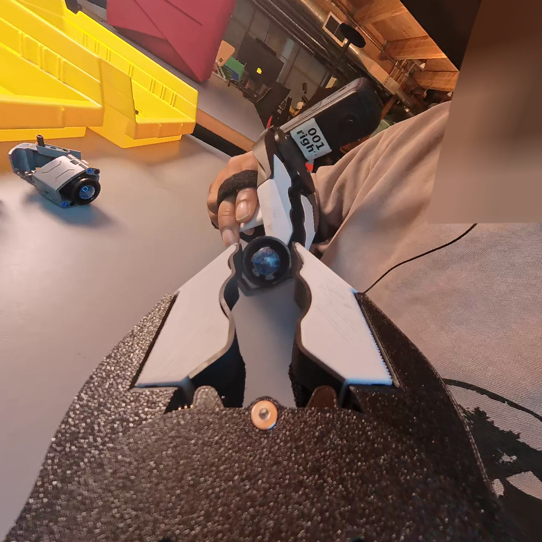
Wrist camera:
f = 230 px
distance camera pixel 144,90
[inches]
Somewhere near 18.5 in.

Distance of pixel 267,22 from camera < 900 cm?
Yep.

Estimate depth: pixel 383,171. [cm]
Maybe 30.6 cm.

